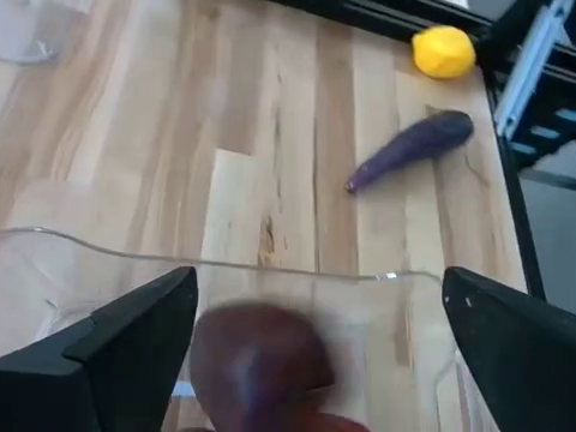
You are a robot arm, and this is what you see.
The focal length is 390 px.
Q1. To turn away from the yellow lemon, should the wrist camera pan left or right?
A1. left

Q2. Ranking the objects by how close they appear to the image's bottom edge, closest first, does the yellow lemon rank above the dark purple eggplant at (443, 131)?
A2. no

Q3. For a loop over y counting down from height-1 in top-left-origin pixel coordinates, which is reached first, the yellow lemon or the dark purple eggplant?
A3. the dark purple eggplant

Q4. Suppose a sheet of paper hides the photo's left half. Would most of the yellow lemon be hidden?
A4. no

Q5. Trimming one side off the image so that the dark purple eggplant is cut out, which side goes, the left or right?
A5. right

